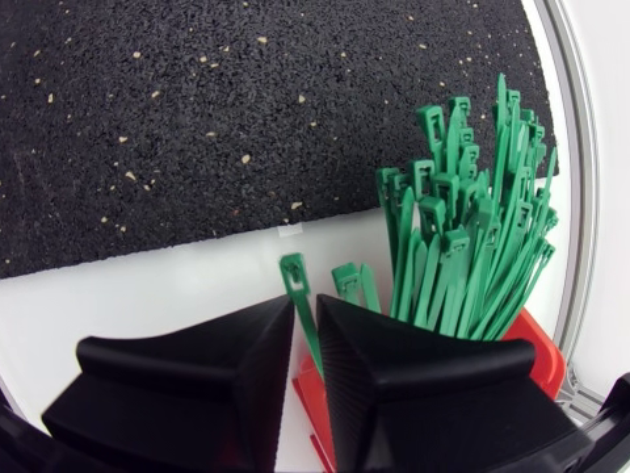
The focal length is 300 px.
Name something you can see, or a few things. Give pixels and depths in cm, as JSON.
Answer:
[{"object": "red box", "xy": [547, 360], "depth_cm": 12.7}]

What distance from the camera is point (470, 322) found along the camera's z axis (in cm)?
13.2

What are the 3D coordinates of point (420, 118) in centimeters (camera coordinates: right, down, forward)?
(3.3, -3.7, 8.5)

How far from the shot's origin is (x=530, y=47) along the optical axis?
0.706 feet

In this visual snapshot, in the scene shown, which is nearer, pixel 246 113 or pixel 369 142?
pixel 246 113

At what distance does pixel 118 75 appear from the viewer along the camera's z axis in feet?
0.392

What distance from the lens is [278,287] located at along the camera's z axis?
0.595 ft

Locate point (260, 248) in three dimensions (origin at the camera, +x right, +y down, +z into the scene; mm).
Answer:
(-32, 7, 173)

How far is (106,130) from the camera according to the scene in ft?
0.407

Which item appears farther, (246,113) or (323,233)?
(323,233)

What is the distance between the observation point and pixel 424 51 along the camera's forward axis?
174mm

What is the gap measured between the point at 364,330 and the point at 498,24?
0.311 meters

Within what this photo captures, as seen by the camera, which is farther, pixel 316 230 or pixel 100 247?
pixel 316 230

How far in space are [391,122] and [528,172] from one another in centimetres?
9.4

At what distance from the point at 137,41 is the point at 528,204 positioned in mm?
219

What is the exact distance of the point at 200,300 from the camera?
0.167 meters

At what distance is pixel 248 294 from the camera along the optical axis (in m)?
0.176

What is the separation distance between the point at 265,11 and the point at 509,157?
0.153 metres
